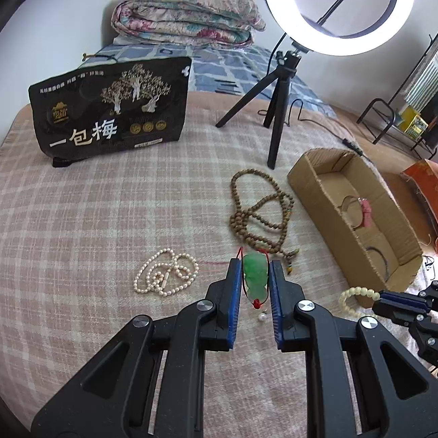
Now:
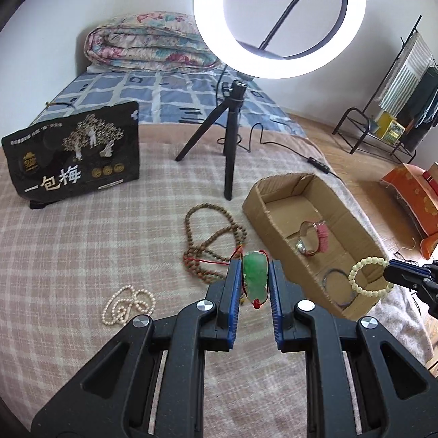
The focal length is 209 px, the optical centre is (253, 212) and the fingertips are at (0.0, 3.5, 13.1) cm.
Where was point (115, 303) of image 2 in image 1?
[150, 268]
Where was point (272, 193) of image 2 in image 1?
[316, 166]
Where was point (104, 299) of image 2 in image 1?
[138, 264]
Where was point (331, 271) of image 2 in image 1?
[369, 249]
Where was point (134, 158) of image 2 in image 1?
[179, 117]
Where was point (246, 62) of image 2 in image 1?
[305, 34]
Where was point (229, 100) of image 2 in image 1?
[282, 69]
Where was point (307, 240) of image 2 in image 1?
[348, 215]
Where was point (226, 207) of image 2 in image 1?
[271, 174]
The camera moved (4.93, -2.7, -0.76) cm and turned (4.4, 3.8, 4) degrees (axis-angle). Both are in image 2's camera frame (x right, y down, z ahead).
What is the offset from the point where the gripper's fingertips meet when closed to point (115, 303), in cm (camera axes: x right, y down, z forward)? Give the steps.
Match in image 1: (150, 268)
Lens distortion: too large to triangulate
Depth by eye ≈ 19.2 cm
Right of the camera ≈ -16.7 cm
Down from the camera ≈ 11.0 cm
Offset = (right, down, depth) − fingertips = (-16.7, 11.0, 19.2) − (0.0, 3.5, 13.1) = (-16.7, 7.5, 6.1) cm
Between the fingers? no
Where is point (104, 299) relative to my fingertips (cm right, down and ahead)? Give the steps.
Match in image 1: (138, 264)
Lens distortion: too large to triangulate
Depth by eye ≈ 19.0 cm
Right of the camera ≈ -18.2 cm
Down from the camera ≈ 10.7 cm
Offset = (right, down, depth) − fingertips = (-18.2, 10.7, 19.0) − (0.0, 3.5, 13.1) = (-18.2, 7.2, 5.9) cm
Between the fingers? no
